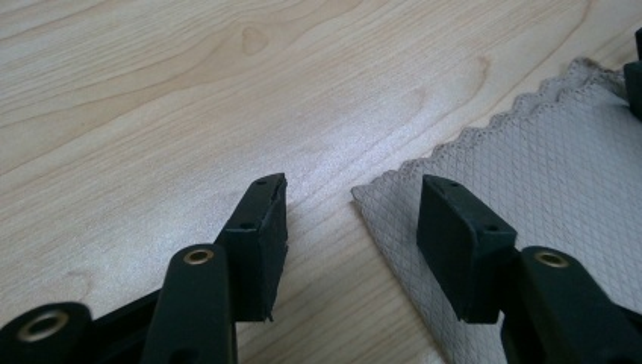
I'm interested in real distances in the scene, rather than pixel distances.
| est. distance the spot at pixel (333, 298) to the spot at pixel (491, 164) | 7cm |
| the spot at pixel (417, 87)/the spot at pixel (123, 311) closer to camera | the spot at pixel (123, 311) |
| depth to the cloth @ (529, 175) | 12cm |
| nearest to cam (the spot at pixel (461, 305)|the spot at pixel (200, 97)) | the spot at pixel (461, 305) |
| the spot at pixel (333, 298) depth | 10cm |
| camera range to the spot at pixel (8, 112) | 12cm |
| the spot at pixel (123, 311) ↔ the cloth @ (529, 175) distance | 13cm |
